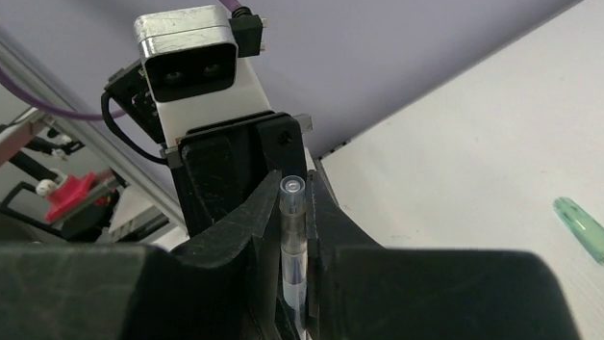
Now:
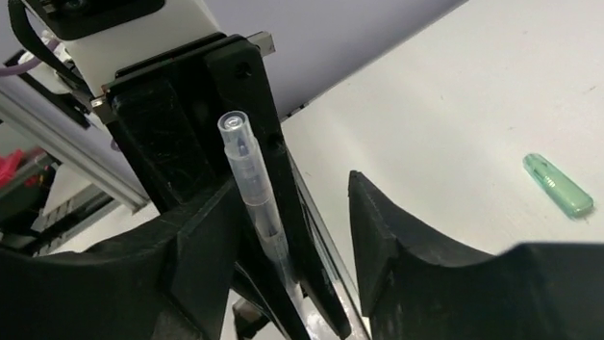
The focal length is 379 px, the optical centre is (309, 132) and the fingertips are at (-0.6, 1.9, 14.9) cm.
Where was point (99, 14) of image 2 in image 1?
[186, 87]
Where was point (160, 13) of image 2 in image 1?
[228, 91]
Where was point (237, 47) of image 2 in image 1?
[282, 120]
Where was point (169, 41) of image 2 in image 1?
[231, 113]
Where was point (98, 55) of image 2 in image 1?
[179, 115]
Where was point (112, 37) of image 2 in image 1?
[191, 103]
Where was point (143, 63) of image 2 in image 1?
[209, 126]
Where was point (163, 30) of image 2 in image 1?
[228, 103]
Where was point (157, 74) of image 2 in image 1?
[218, 133]
